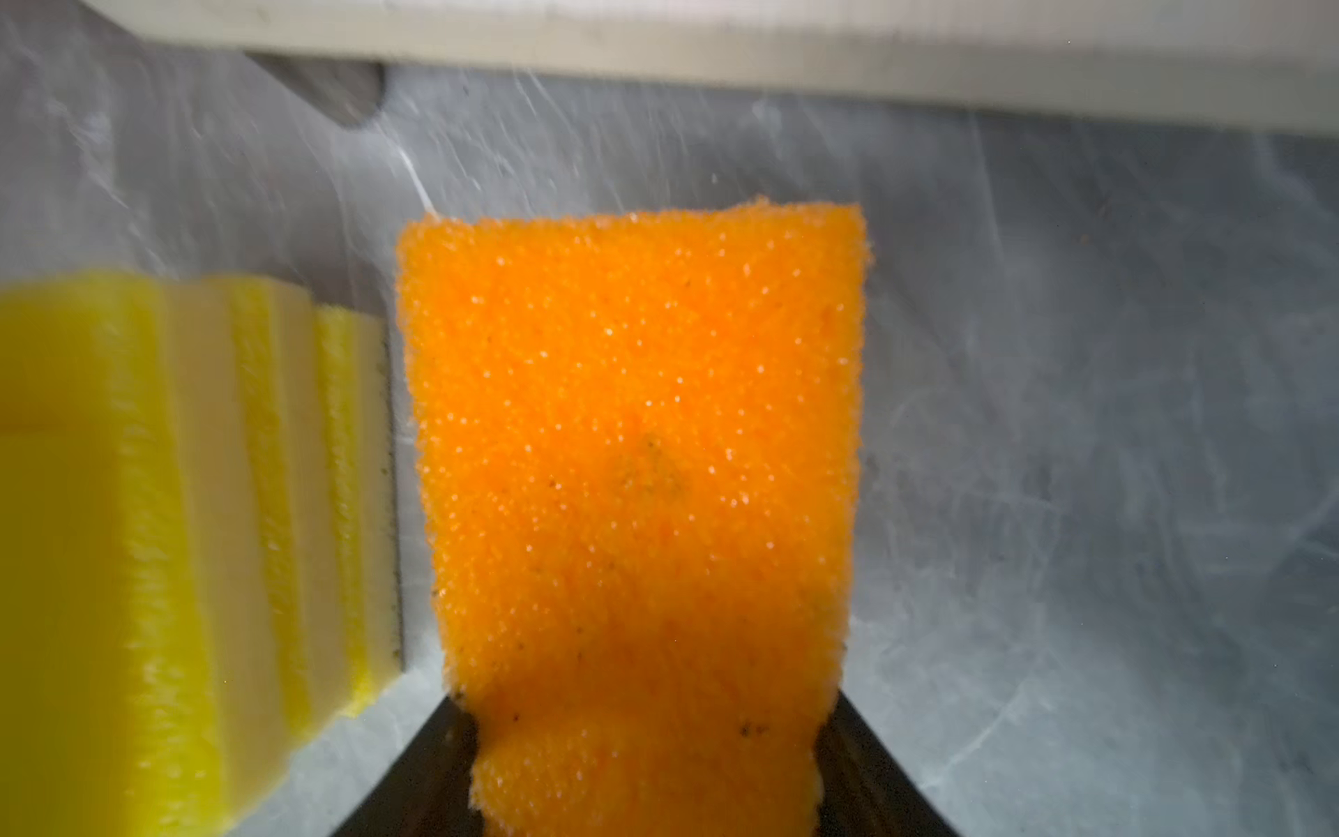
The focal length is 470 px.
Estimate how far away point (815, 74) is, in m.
0.095
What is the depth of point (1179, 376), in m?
0.139
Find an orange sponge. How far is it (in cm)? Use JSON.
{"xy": [634, 358], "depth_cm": 6.8}
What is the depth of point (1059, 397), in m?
0.142
